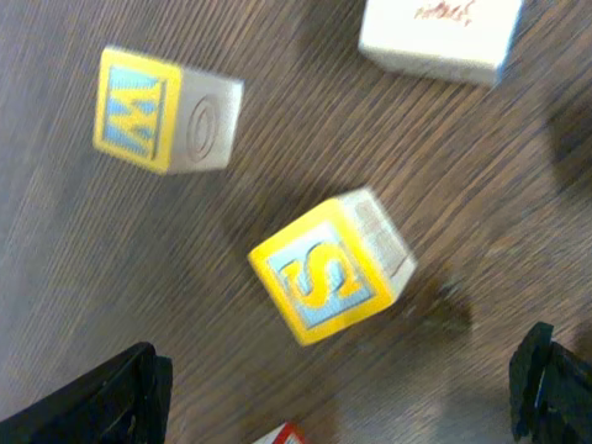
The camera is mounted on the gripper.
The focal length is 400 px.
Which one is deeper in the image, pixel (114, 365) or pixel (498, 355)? pixel (498, 355)
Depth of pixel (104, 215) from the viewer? around 7.1in
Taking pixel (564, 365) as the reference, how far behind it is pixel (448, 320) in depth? around 1.9in
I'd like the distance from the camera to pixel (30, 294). around 8.4in
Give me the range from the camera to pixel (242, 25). around 5.3in
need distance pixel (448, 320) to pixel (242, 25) around 4.6in
